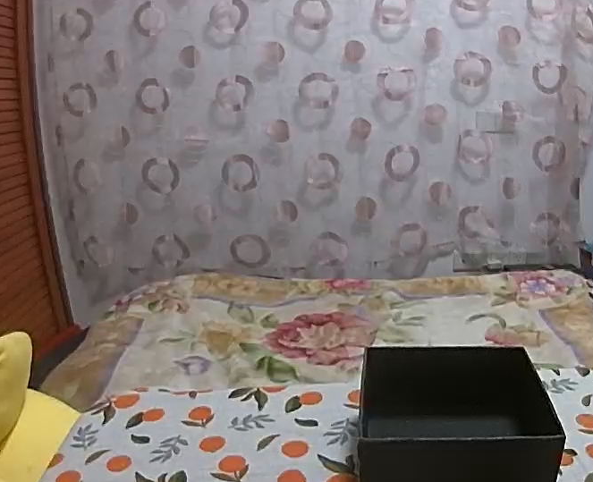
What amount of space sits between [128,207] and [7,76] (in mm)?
1159

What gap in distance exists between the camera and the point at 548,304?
134.5 centimetres

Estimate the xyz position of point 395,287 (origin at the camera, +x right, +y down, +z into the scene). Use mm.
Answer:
(275, 127, 1509)

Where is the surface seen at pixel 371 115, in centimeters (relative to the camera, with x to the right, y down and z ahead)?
(28.9, -51.0, 216.8)

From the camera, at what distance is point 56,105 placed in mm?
2141

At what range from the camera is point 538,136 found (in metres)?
2.125

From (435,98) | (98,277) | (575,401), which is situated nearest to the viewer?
(575,401)

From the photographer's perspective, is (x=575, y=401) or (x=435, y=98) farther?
(x=435, y=98)

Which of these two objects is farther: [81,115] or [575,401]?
[81,115]

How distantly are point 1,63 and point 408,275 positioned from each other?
177.0 cm

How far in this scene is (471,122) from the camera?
2149 millimetres

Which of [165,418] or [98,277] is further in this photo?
[98,277]

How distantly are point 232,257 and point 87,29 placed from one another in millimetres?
1175

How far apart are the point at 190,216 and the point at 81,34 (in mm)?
930

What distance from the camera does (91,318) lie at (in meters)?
2.366

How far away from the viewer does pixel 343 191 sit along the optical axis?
7.335 feet

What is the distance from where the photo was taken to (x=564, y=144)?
6.948 ft

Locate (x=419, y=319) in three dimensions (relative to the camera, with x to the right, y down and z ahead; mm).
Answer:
(302, 190, 1317)

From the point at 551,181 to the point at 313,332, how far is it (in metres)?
1.436

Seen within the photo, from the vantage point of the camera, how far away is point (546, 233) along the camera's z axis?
7.241 ft

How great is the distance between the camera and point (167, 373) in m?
1.069

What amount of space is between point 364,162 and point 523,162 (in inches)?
26.19

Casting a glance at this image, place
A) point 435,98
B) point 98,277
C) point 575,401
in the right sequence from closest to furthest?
point 575,401
point 435,98
point 98,277
